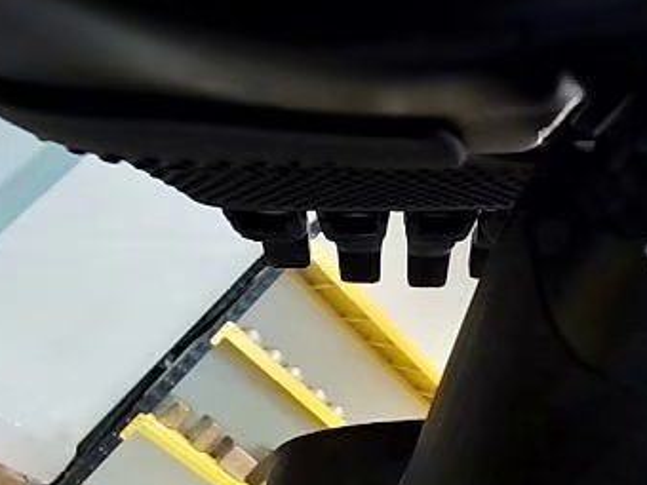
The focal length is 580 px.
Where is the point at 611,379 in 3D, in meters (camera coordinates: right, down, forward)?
(0.032, 0.015, 0.059)

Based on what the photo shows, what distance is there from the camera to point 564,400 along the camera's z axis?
62 mm

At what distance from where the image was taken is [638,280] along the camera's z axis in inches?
2.23

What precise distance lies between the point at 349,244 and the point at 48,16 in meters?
0.096

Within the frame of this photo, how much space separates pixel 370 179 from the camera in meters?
0.084

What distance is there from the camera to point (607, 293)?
0.190 feet

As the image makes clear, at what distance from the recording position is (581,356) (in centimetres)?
6.0

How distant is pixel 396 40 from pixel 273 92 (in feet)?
0.045

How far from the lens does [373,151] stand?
0.070 metres

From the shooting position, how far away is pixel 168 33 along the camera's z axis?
56 millimetres

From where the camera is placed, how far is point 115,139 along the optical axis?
7.1 centimetres

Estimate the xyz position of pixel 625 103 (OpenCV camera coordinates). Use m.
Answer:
(0.031, -0.014, 0.056)

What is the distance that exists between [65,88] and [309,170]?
29 millimetres

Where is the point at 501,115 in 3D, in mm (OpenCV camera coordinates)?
(19, -13, 60)

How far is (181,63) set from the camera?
0.058m
